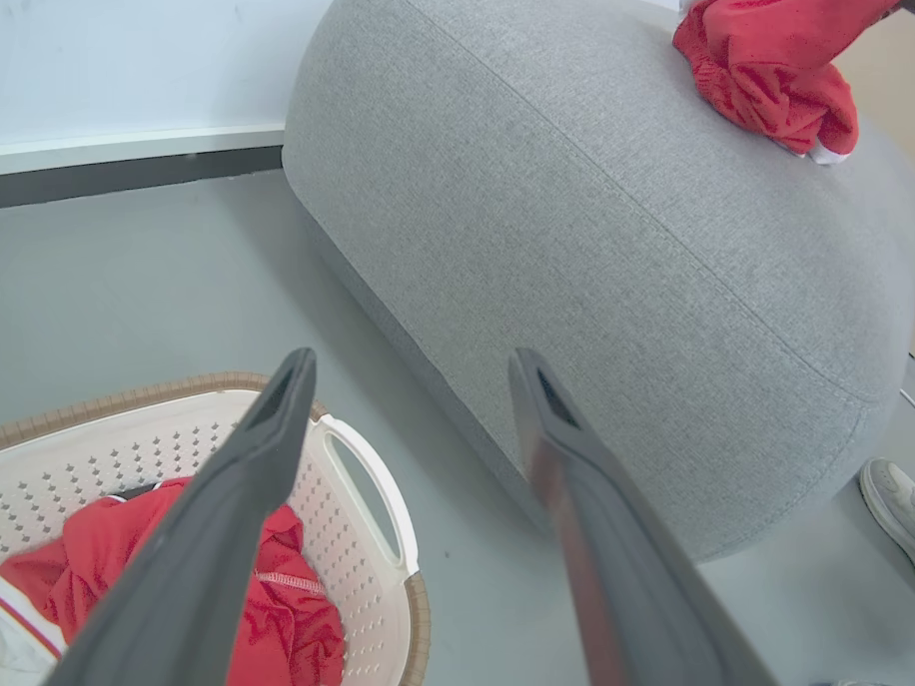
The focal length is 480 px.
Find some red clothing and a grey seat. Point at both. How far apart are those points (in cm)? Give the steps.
Red clothing: pixel (778, 18), depth ≈ 33.1 cm
Grey seat: pixel (551, 213), depth ≈ 32.3 cm
Gap in the image plane ≈ 22.6 cm
Depth gap = 33.1 - 32.3 = 0.8 cm
Total distance = sqrt(gap in the image plane^2 + depth gap^2) = sqrt(22.6^2 + 0.8^2) = 22.6 cm
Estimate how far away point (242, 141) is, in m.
0.60
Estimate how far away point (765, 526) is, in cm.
31.1
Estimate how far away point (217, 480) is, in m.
0.07
